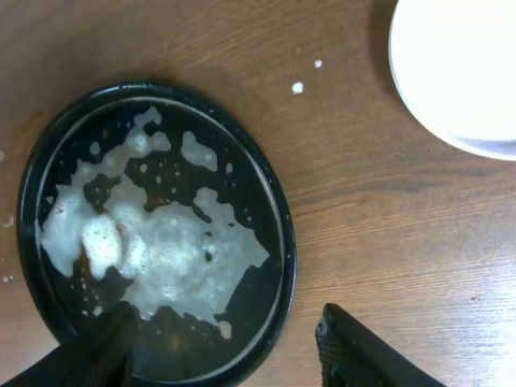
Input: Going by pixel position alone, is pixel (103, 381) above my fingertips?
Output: no
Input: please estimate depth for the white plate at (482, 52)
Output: 27.0 cm
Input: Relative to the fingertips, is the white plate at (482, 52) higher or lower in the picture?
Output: higher
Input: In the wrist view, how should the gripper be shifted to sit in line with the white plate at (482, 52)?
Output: 20.0 cm to the right / 5.9 cm up
